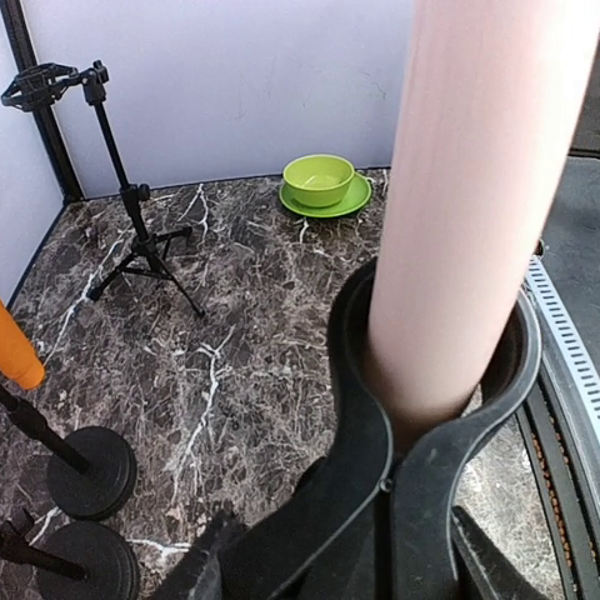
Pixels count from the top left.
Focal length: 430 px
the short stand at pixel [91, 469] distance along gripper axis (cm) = 21
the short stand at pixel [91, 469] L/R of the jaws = left
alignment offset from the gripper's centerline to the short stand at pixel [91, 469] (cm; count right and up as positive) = -25, -22
